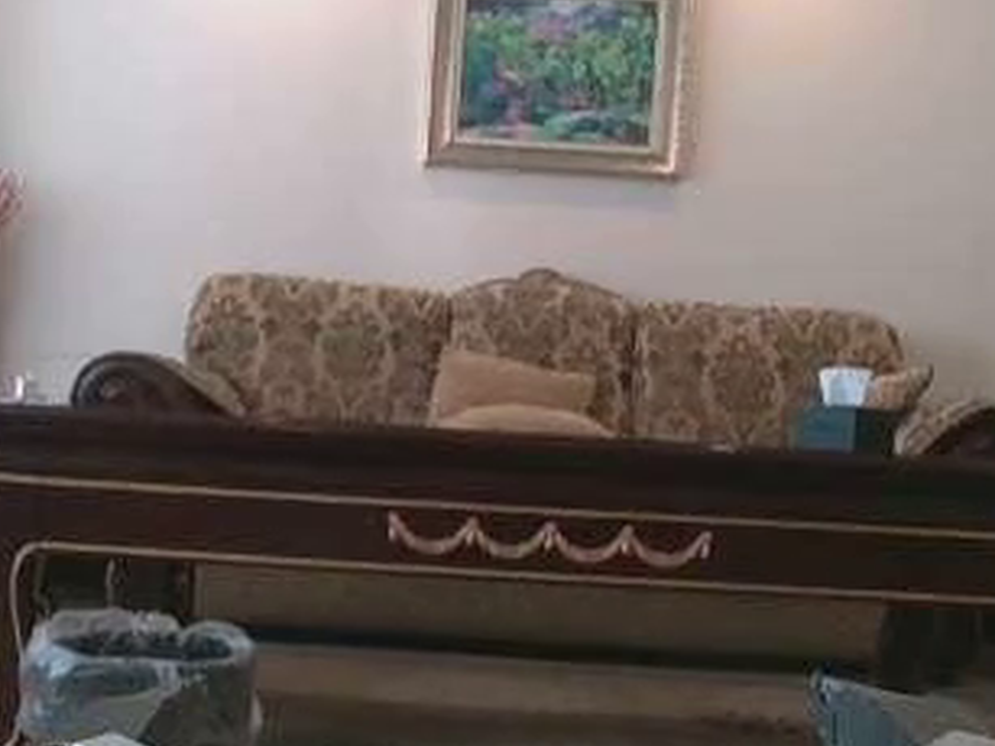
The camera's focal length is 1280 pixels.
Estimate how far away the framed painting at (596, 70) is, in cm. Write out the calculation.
Actual size ≈ 79.5 cm
Edge pixels: (434, 61), (687, 76)
Size in the image = √((687 - 434)² + (76 - 61)²) = 253 px
Distance from the camera = focal length · actual size / size in the image = 1280 · 79.5 / 253 = 402.2 cm
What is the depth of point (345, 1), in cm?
402.9
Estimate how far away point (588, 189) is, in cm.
399.8
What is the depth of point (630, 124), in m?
3.993
